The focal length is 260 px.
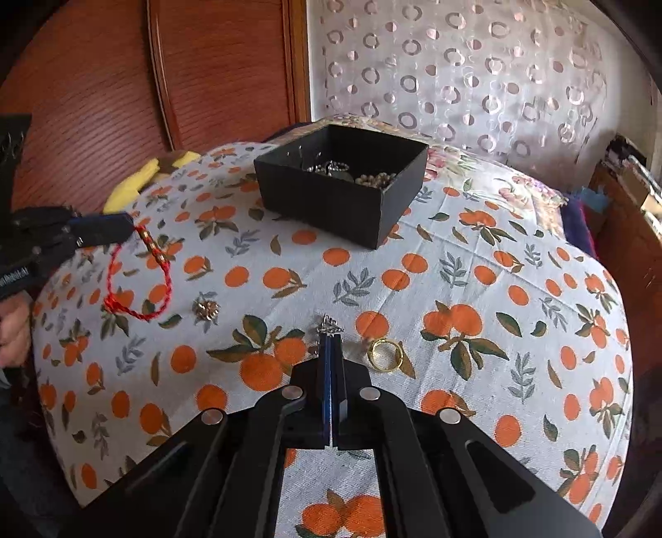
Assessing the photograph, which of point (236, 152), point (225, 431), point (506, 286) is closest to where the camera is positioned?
point (225, 431)

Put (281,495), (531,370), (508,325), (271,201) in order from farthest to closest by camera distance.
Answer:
1. (271,201)
2. (508,325)
3. (531,370)
4. (281,495)

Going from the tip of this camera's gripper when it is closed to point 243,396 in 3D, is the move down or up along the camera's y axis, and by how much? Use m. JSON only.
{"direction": "down", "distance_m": 0.032}

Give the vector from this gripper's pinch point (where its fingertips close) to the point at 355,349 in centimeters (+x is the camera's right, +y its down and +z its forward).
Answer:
(1.4, 0.6, 2.1)

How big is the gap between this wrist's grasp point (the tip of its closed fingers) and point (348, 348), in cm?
2.5

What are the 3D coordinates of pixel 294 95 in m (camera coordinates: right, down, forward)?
(-0.190, -0.989, 1.107)

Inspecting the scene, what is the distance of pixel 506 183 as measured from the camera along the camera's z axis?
848 mm

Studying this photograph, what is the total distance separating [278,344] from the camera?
15.4 cm

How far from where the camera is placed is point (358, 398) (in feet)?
0.255

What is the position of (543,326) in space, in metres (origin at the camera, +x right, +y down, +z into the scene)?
(0.171, 0.038, 0.147)

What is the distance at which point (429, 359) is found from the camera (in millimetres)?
143

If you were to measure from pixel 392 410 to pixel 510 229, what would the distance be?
0.822ft

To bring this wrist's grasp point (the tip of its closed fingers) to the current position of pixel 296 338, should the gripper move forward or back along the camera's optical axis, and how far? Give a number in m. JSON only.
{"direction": "forward", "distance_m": 0.027}

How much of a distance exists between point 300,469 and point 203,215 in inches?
10.10

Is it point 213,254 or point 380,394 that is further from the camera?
point 213,254

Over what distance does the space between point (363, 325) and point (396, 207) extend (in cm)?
10.3

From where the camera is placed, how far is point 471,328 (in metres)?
0.154

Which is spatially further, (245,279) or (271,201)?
(271,201)

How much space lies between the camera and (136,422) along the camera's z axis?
0.369ft

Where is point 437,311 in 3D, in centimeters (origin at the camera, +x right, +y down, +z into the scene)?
(7.5, 2.2, 16.4)

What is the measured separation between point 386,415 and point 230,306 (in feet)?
0.456

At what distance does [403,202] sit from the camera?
21.4cm

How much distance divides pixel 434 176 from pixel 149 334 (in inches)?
38.57

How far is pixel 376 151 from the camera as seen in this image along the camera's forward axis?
0.849 ft

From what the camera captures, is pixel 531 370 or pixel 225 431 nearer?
pixel 225 431

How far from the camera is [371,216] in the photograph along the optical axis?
0.179m

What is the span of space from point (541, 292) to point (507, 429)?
0.420 feet
